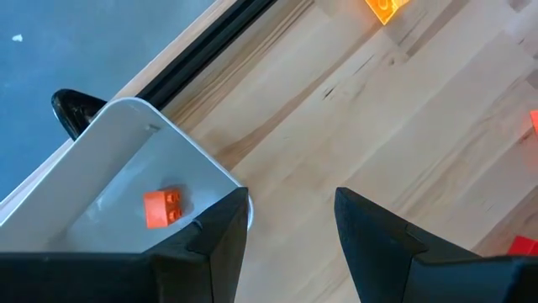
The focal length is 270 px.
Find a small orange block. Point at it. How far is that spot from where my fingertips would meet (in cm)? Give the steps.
Where the fingertips would meet: pixel (296, 201), depth ≈ 11.0 cm
Small orange block: pixel (161, 201), depth ≈ 24.5 cm
Forward = object depth − fingertip depth = 24.5 − 11.0 = 13.5 cm
Right of the fingertips ≈ -10.9 cm
Down from the fingertips ≈ 2.4 cm
Distance = √(forward² + right² + down²) = √(13.5² + (-10.9)² + 2.4²) = 17.5 cm
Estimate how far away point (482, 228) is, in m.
0.271
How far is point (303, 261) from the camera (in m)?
0.273
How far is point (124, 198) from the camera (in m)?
0.276
